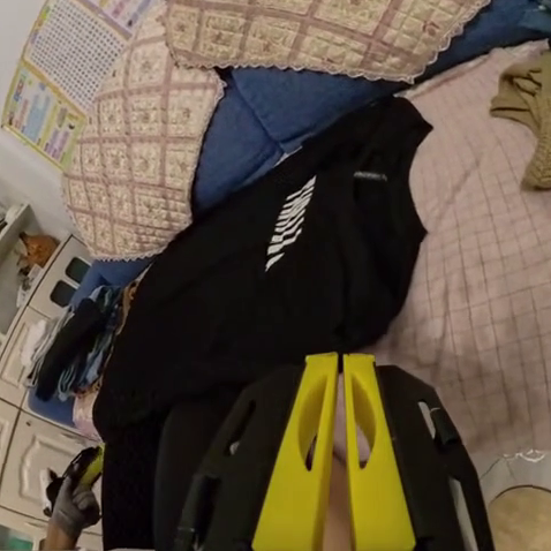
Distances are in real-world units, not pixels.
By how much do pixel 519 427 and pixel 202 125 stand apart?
1.05 metres

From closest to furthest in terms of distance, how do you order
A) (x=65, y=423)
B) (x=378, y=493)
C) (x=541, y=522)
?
1. (x=378, y=493)
2. (x=541, y=522)
3. (x=65, y=423)

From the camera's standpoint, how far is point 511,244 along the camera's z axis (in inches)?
10.48

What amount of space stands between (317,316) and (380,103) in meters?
0.60

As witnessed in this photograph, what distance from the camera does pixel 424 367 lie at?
11.18 inches

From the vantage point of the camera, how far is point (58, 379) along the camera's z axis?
3.371 ft

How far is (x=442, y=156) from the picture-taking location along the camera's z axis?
1.424ft

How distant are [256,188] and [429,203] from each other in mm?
585

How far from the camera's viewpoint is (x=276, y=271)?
527 mm

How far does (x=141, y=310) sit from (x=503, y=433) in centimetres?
107.3

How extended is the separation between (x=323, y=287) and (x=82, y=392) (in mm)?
1169

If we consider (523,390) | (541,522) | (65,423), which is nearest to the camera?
(523,390)

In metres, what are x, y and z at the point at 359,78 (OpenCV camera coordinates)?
(0.169, -0.476, 0.705)

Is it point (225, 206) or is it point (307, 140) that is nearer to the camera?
point (307, 140)

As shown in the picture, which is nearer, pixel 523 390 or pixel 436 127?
pixel 523 390

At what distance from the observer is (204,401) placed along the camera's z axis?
37.3 cm

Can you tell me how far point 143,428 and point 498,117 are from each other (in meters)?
0.80

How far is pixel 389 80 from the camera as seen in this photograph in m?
0.68

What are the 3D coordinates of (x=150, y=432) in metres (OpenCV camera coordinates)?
(-0.244, 0.272, 0.540)

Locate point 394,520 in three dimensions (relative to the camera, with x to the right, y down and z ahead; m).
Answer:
(0.023, 0.050, 0.050)

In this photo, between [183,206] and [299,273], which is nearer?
[299,273]

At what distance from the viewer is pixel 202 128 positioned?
0.97 meters

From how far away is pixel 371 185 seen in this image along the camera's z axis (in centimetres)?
48.0
